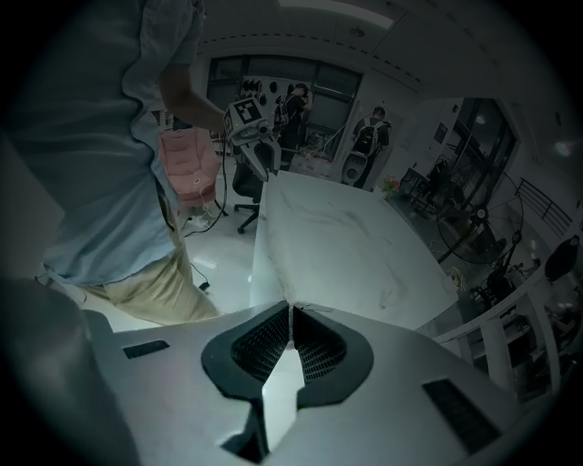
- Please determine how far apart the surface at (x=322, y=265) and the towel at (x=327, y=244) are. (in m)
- 0.07 meters or so.
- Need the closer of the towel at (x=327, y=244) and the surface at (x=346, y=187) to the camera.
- Should be the towel at (x=327, y=244).
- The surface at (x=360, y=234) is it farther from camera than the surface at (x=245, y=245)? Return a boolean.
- false
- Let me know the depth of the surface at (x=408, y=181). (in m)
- 2.59 meters or so.
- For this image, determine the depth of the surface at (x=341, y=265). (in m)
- Around 0.29 meters.
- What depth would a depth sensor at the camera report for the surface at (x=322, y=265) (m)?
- The camera is 0.28 meters from the surface at (x=322, y=265).
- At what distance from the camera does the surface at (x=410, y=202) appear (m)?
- Roughly 2.89 meters from the viewpoint.
